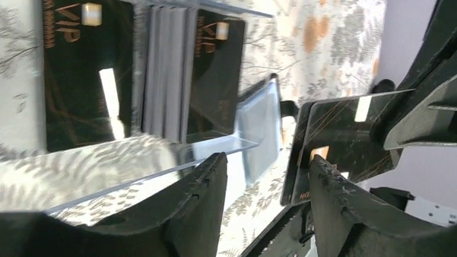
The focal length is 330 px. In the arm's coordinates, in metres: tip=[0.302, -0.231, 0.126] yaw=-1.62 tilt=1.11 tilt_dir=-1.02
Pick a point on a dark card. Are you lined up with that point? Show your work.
Dark card: at (87, 20)
Where the gripper would land, going straight down: (114, 117)
Gap right in the image ≈ -0.008 m
Gap up in the image ≈ 0.059 m
Image right, in the arm's axes = (cos(yaw), sin(yaw)) = (cos(-1.62), sin(-1.62)) = (-0.049, -0.999)
Image up, in the arm's axes = (-sin(yaw), cos(yaw)) = (0.999, -0.049)
Move = gap right × image right + gap up × image up = -0.008 × (-0.049, -0.999) + 0.059 × (0.999, -0.049) = (0.059, 0.005) m
Target = tip + move = (0.302, -0.231) + (0.059, 0.005) = (0.361, -0.226) m
Length of the move = √(0.059² + 0.005²) = 0.059 m
Lined up (within 0.02 m)? 0.059 ≥ 0.02, so no
